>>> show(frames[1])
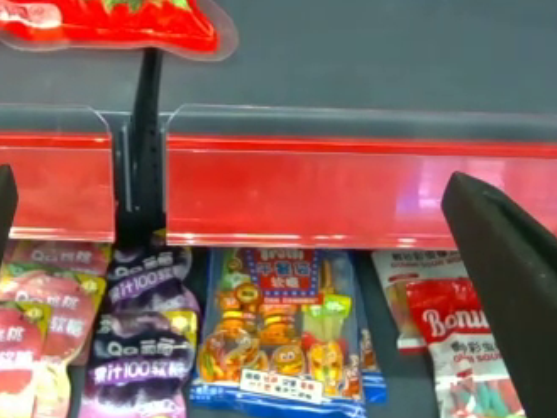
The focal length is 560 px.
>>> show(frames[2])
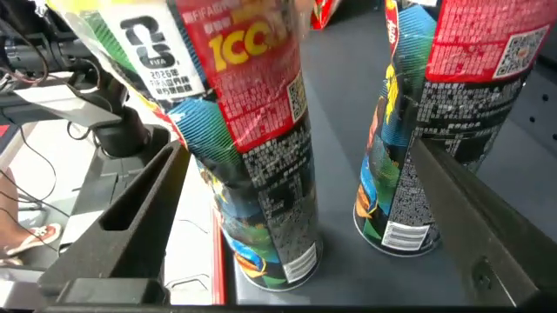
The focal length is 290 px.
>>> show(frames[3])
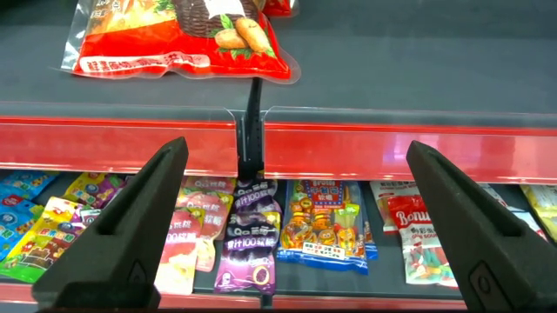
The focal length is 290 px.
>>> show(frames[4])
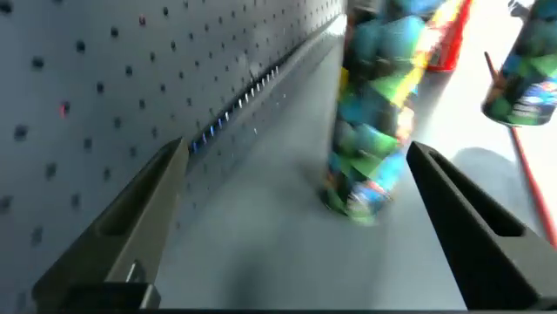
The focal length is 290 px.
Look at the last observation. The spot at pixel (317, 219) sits 27.3 cm from the camera.
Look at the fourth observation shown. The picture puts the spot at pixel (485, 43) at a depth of 58.9 cm.
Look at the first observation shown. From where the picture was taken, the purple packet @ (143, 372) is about 56.3 cm away.
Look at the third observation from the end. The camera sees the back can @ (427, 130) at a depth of 11.9 cm.
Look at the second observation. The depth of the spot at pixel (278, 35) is 9.0 cm.
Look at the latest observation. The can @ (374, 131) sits 20.0 cm from the camera.
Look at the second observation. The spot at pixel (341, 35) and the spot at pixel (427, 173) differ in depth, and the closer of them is the spot at pixel (427, 173).
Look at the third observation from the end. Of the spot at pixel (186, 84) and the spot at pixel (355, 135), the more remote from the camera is the spot at pixel (355, 135).
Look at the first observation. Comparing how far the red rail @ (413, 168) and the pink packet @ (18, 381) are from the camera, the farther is the pink packet.
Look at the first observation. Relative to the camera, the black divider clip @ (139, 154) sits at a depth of 21.2 cm.
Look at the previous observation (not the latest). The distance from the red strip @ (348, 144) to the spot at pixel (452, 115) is 8.0 cm.
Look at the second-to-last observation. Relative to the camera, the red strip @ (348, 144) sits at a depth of 22.0 cm.
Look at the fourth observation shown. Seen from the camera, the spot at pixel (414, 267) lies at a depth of 23.0 cm.
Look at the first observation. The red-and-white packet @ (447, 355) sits 59.3 cm from the camera.
